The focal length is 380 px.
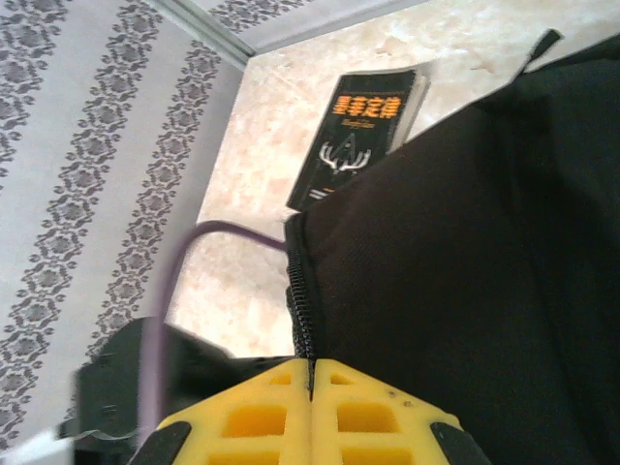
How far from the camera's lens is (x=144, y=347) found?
0.604 feet

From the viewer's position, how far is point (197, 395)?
17.9cm

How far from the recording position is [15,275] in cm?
60.9

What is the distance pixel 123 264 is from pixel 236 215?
0.827 feet

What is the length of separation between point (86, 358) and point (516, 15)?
2.771 ft

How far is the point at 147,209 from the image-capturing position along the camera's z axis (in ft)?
2.43

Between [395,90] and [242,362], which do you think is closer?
[242,362]

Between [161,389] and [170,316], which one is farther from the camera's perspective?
[170,316]

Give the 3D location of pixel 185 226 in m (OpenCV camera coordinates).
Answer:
(-0.262, -0.022, 0.799)

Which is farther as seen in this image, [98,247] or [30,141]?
[98,247]

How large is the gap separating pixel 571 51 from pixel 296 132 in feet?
1.22

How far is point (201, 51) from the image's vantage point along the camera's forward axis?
0.77 meters

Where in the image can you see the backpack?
(455, 271)

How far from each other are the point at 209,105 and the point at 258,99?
0.14 metres

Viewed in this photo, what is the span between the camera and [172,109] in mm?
747

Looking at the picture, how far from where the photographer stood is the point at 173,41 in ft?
2.39

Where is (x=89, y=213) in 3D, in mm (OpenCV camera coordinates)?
(-392, -41, 672)

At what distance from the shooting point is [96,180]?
67.2 centimetres
